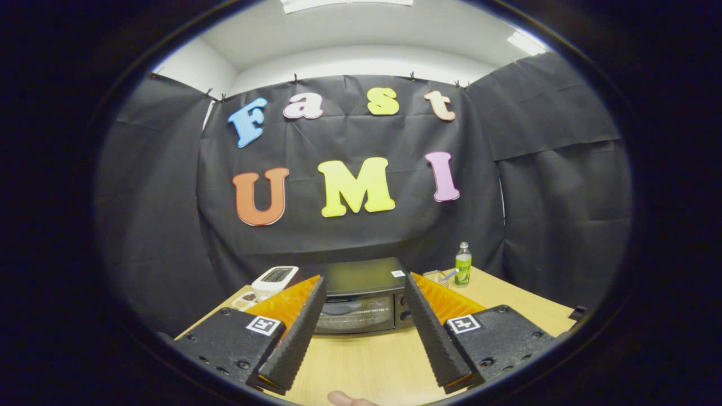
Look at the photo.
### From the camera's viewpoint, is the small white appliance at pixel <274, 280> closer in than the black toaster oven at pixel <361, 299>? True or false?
false

